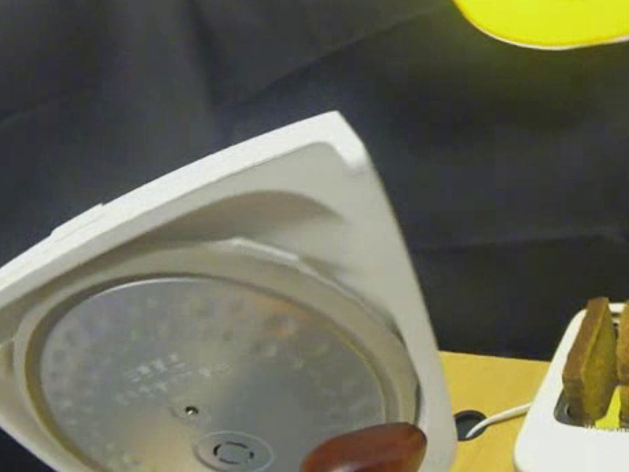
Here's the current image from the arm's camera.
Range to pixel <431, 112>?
56.0 cm
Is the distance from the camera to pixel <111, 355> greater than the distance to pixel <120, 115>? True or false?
False
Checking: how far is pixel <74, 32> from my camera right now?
64.3 cm
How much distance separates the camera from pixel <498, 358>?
56.2 cm
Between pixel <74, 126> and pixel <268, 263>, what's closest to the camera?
Pixel <268, 263>
